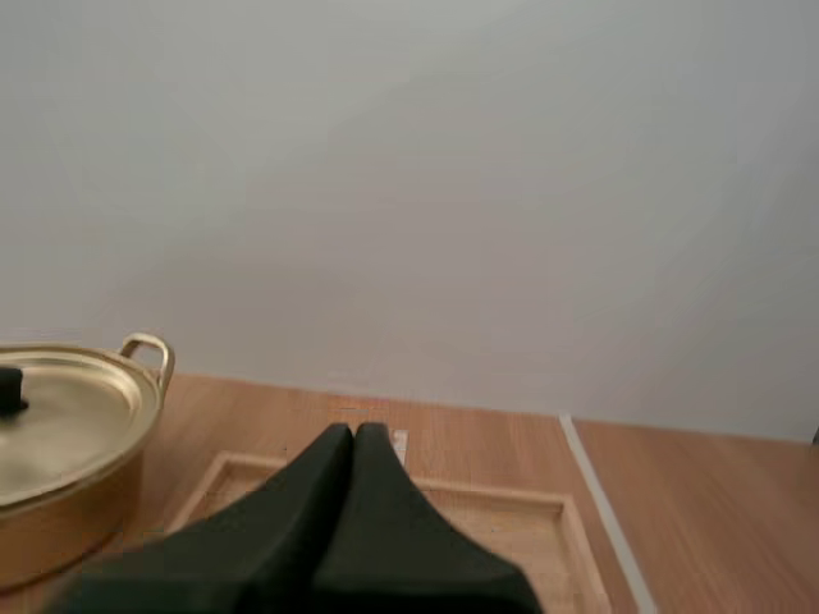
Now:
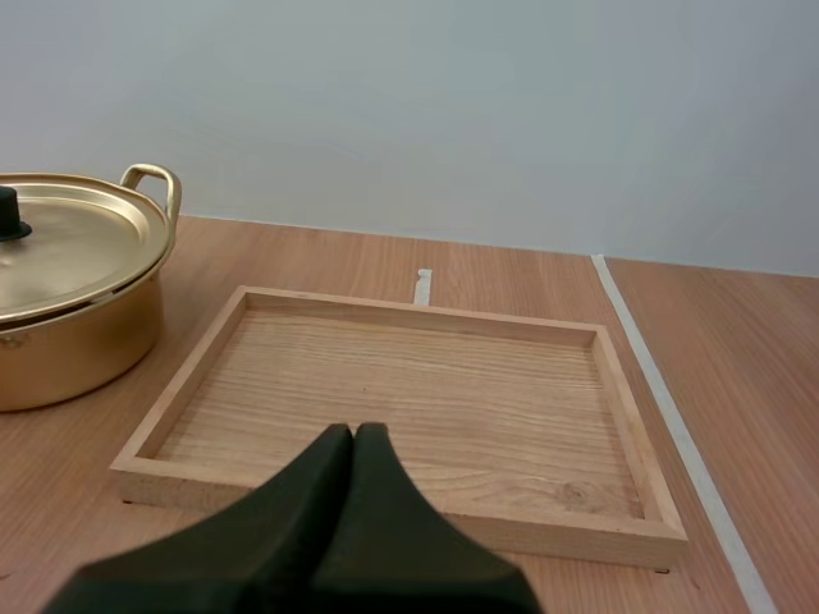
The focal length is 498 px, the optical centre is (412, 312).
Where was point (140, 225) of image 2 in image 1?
[132, 398]
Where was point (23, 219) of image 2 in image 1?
[23, 395]
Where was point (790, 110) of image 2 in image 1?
[720, 295]
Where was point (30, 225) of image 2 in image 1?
[27, 401]
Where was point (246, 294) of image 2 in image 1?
[227, 462]
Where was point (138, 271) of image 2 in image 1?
[126, 449]
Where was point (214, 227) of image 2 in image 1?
[200, 384]
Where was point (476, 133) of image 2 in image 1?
[449, 307]
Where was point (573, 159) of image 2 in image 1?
[537, 331]
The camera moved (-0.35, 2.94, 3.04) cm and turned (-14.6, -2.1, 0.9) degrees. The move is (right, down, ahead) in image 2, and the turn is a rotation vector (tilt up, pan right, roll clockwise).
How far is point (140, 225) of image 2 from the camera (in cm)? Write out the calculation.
In image 1: (132, 398)
Lens distortion: small
Without the rotation = (132, 398) rotated by (14.6, 2.1, -0.9) degrees = (159, 274)
Parallax in y = 274 - 225 = 49 px
Pixels from centre = 274 - 312 = -38 px
Depth = (focal length × move down - pixels from centre × move ahead) / parallax = (498 × 2.94 - (-38) × 3.04) / 49 = (1464.12 - (-115.52)) / 49 = 1579.64 / 49 = 32.2 cm
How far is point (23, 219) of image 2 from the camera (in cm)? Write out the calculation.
In image 1: (23, 395)
Lens distortion: small
Without the rotation = (23, 395) rotated by (14.6, 2.1, -0.9) degrees = (56, 272)
Parallax in y = 272 - 219 = 53 px
Pixels from centre = 272 - 312 = -40 px
Depth = (focal length × move down - pixels from centre × move ahead) / parallax = (498 × 2.94 - (-40) × 3.04) / 53 = (1464.12 - (-121.6)) / 53 = 1585.72 / 53 = 29.9 cm
